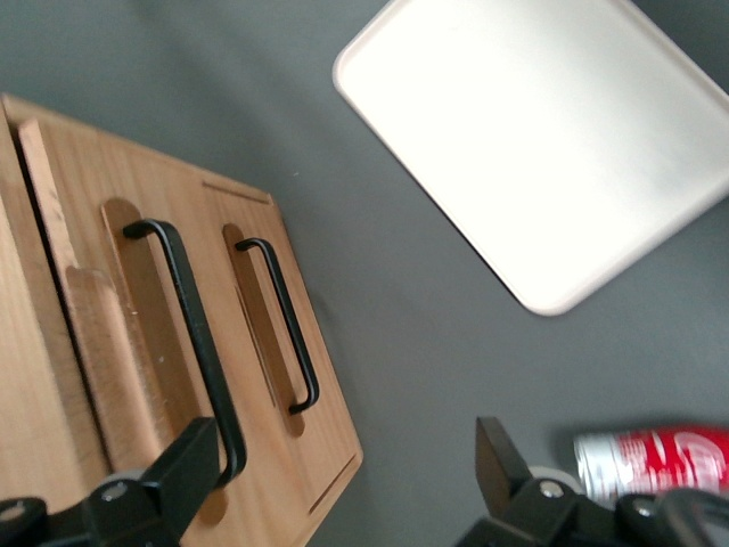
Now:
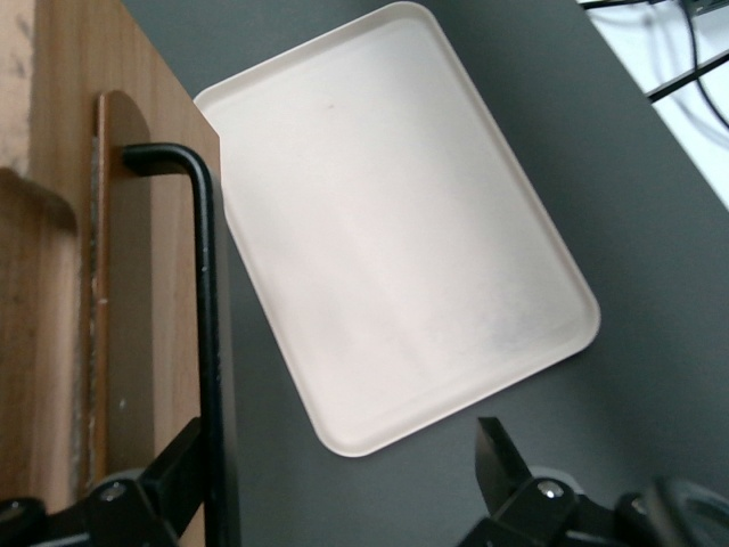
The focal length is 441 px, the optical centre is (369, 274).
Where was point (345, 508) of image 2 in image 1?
[560, 357]
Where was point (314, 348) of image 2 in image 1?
[498, 238]
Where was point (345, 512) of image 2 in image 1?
[561, 360]
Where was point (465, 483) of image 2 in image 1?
[662, 314]
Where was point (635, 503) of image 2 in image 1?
on the gripper
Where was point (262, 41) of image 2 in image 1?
out of view
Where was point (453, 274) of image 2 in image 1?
[606, 141]
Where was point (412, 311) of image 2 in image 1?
[576, 184]
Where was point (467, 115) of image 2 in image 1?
out of view
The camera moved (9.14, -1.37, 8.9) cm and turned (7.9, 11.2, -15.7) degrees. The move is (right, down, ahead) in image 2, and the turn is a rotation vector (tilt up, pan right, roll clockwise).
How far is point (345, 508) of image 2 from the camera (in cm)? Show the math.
Match in image 1: (560, 357)
Lens distortion: small
With the camera's turn undone = (560, 357) rotated by (-7.9, -11.2, 15.7) degrees = (435, 452)
Shift in x = 435 - 345 = 90 px
Pixels from centre = 435 - 369 = 66 px
Depth = (focal length * move right - pixels from centre * move ahead) / shift = (441 * 9.14 - 66 * 8.9) / 90 = (4030.74 - 587.4) / 90 = 3443.34 / 90 = 38.3 cm
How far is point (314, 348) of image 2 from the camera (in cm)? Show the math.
Match in image 1: (498, 238)
Lens distortion: small
With the camera's turn undone = (498, 238) rotated by (-7.9, -11.2, 15.7) degrees = (406, 322)
Shift in x = 406 - 314 = 92 px
Pixels from centre = 406 - 369 = 37 px
Depth = (focal length * move right - pixels from centre * move ahead) / shift = (441 * 9.14 - 37 * 8.9) / 92 = (4030.74 - 329.3) / 92 = 3701.44 / 92 = 40.2 cm
